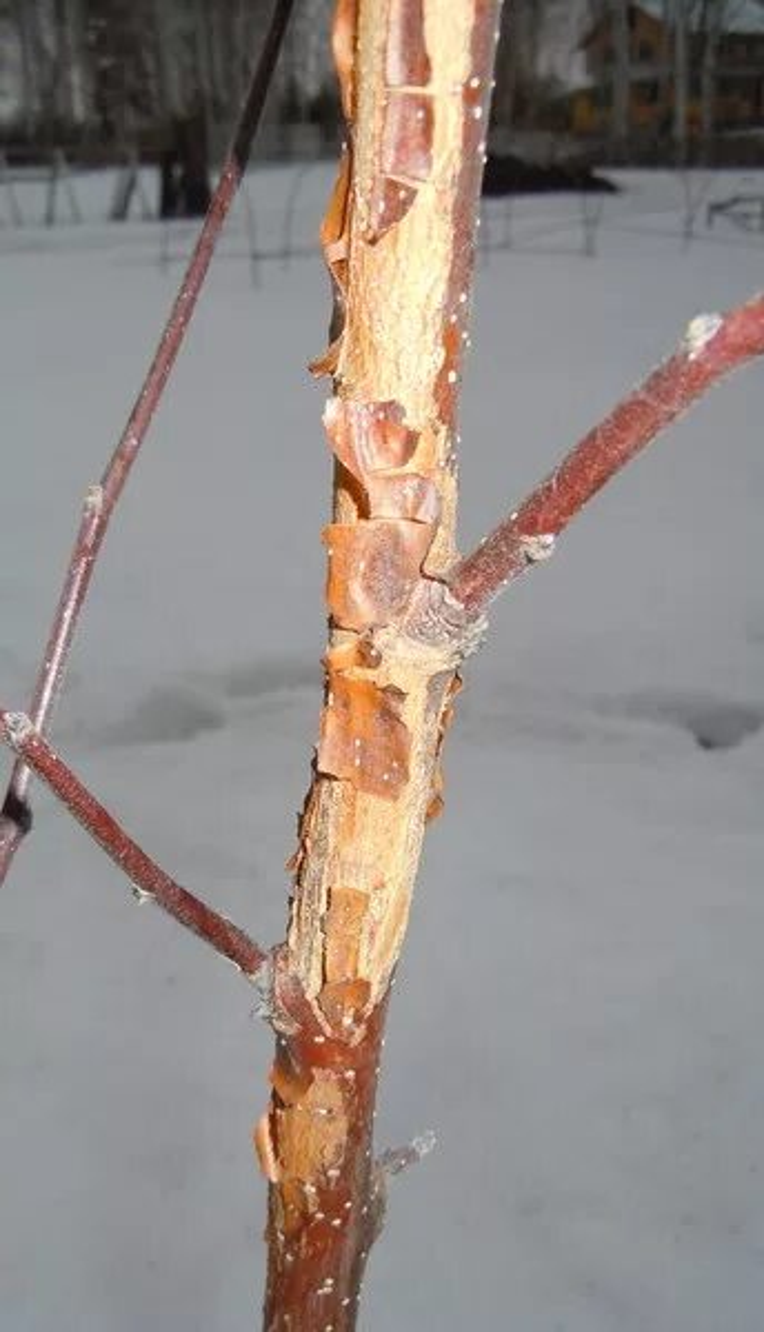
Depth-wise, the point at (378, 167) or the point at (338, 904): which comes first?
point at (378, 167)
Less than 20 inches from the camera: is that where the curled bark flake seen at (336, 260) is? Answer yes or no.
yes
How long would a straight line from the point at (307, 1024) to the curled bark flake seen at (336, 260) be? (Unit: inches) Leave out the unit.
6.5
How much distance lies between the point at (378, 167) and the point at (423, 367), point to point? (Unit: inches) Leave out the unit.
1.5
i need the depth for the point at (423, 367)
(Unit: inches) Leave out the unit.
14.4
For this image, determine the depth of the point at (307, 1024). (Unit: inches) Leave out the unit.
16.5
